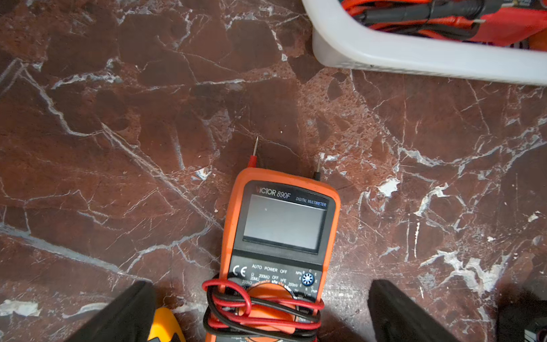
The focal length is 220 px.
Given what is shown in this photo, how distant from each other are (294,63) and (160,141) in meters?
0.134

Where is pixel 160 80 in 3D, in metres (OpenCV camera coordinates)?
(-0.097, -0.072, 0.185)

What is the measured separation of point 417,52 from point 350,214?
0.463 feet

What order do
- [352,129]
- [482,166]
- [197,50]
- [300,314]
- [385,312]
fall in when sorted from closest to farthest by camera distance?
1. [385,312]
2. [300,314]
3. [197,50]
4. [352,129]
5. [482,166]

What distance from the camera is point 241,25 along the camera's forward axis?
19.2 cm

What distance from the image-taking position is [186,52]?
0.613 ft

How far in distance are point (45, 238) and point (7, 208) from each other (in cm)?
3.7

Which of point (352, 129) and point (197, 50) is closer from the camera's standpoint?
point (197, 50)

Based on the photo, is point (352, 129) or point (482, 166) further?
point (482, 166)

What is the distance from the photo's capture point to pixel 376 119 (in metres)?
0.215

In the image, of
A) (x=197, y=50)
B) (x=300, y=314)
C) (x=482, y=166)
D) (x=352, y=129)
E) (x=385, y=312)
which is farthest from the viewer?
(x=482, y=166)

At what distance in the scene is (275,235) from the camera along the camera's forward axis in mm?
162

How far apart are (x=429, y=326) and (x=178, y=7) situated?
0.799ft

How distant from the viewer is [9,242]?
0.570 feet

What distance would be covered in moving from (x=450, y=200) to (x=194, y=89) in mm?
261

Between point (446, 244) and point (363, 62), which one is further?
point (446, 244)

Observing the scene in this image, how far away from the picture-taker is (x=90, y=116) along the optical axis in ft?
0.584

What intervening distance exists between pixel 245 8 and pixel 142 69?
0.102 m

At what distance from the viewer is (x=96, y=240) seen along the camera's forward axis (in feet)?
0.602

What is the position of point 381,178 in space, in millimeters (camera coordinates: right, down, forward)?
(101, 6, 218)

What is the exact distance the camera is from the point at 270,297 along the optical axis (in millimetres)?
162

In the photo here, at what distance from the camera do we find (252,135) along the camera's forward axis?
0.198m

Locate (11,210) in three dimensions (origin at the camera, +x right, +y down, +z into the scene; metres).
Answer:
(-0.215, 0.031, 0.173)
